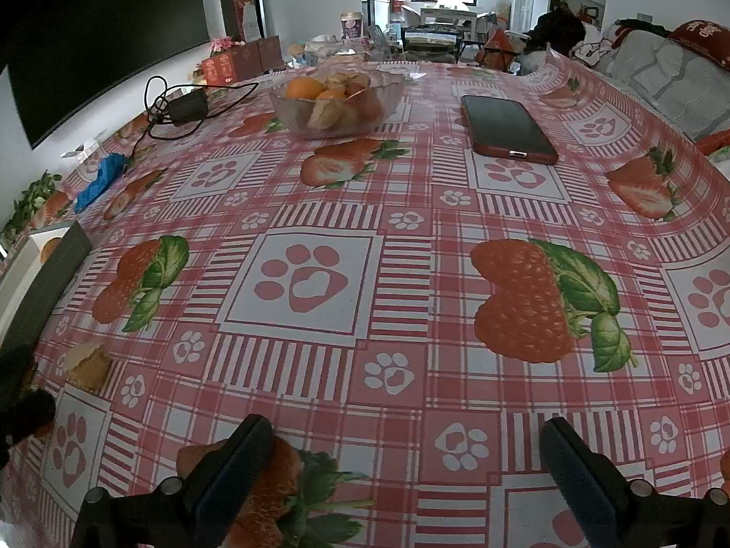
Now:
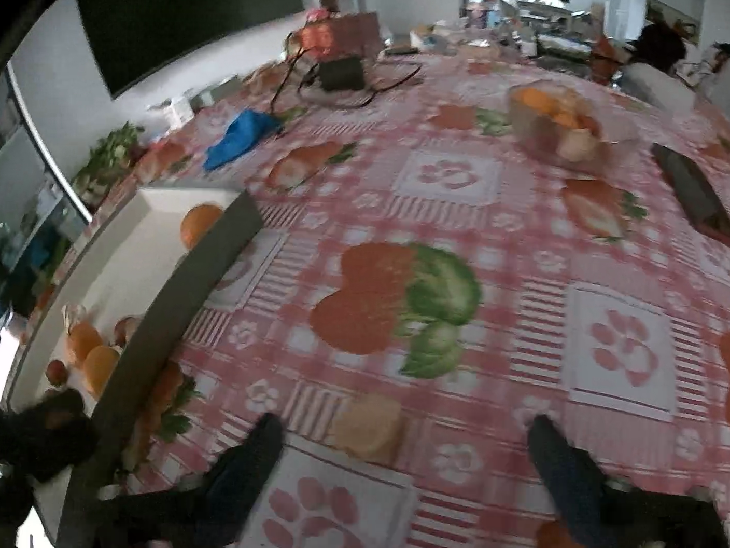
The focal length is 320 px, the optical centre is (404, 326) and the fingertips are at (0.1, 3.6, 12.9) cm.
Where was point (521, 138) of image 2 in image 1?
[289, 125]
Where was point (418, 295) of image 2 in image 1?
[149, 273]
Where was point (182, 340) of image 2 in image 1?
[39, 339]
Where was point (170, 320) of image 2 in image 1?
[29, 327]
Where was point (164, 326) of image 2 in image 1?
[25, 331]
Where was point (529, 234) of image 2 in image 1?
[250, 203]
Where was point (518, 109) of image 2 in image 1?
[285, 100]
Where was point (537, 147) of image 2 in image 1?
[299, 128]
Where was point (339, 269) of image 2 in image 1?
[116, 268]
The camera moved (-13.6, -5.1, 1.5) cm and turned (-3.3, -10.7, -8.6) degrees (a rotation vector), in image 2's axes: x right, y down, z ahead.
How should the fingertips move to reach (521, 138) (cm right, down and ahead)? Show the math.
Same point in image 1: (289, 125)
Lens distortion: too large to triangulate
Depth by eye ≈ 23.6 cm
Right of the camera ≈ 10.4 cm
Down from the camera ≈ -16.7 cm
From the fingertips = (right, down, depth) - fingertips = (10.4, -16.7, 23.6) - (0.1, 3.6, 12.9) = (10.3, -20.3, 10.7) cm
Between the fingers? no
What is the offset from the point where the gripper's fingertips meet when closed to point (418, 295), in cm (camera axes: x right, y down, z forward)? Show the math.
Same point in image 1: (149, 273)
Lens distortion: too large to triangulate
Depth by eye ≈ 16.8 cm
Right of the camera = (x - centre x) × depth / focal length = (418 - 404) × 16.8 / 320 = 0.7 cm
Down from the camera = (y - centre y) × depth / focal length = (295 - 326) × 16.8 / 320 = -1.6 cm
From the fingertips = (right, down, depth) - fingertips = (0.7, -1.6, 16.8) - (0.1, 3.6, 12.9) = (0.6, -5.2, 3.9) cm
Between the fingers? no
